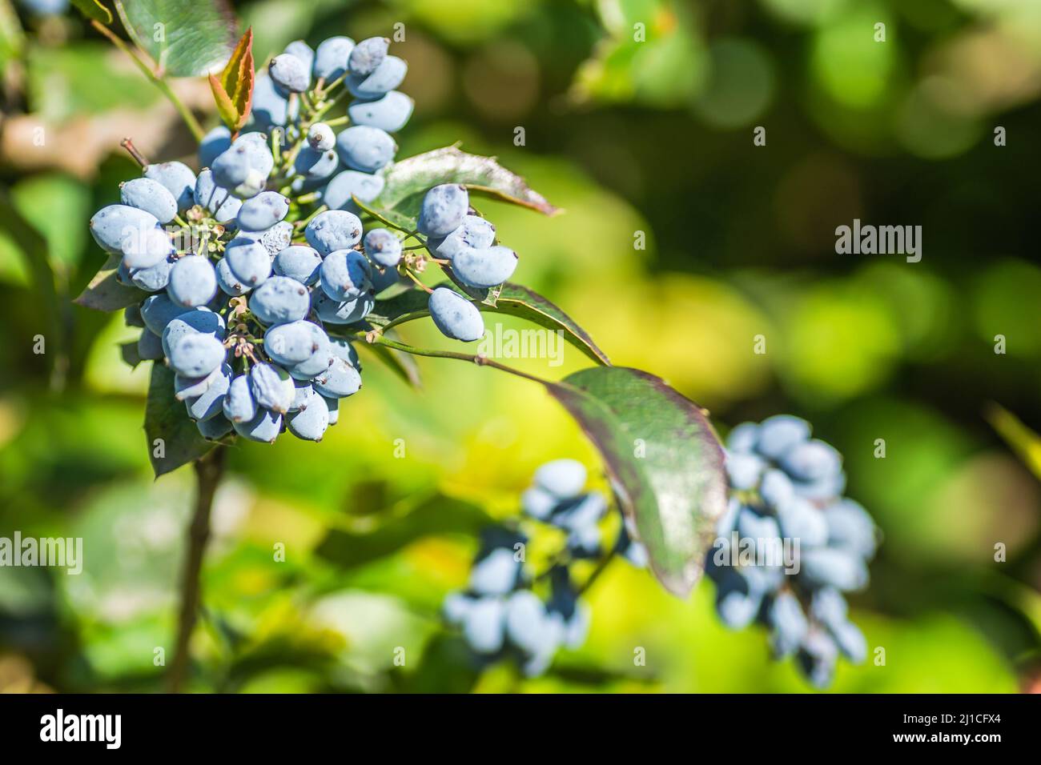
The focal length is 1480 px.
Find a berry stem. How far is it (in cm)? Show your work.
Pixel: (194, 561)
Opposite edges: (174, 692), (215, 446)
Apparent size = sqrt((215 - 174)^2 + (692 - 446)^2) = 249 px
True size: about 4.5 cm
Distance = focal length * true size / apparent size = 1480 * 4.5 / 249 = 26.7 cm
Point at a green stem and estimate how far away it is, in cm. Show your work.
Pixel: (454, 355)
Opposite edges: (368, 340), (548, 382)
Apparent size = sqrt((548 - 368)^2 + (382 - 340)^2) = 185 px
True size: about 2.7 cm
Distance = focal length * true size / apparent size = 1480 * 2.7 / 185 = 21.6 cm
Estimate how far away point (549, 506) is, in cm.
30.1
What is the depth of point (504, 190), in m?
0.24
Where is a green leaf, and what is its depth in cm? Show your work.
Pixel: (503, 305)
Opposite edges: (375, 301), (604, 355)
Apparent size = sqrt((604 - 375)^2 + (355 - 301)^2) = 235 px
True size: about 3.6 cm
Distance = focal length * true size / apparent size = 1480 * 3.6 / 235 = 22.7 cm
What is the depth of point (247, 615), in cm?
34.4
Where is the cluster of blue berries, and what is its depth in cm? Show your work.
Pixel: (266, 246)
Opposite edges: (203, 433), (340, 37)
Apparent size = sqrt((340 - 203)^2 + (433 - 37)^2) = 419 px
True size: about 6.2 cm
Distance = focal length * true size / apparent size = 1480 * 6.2 / 419 = 21.9 cm
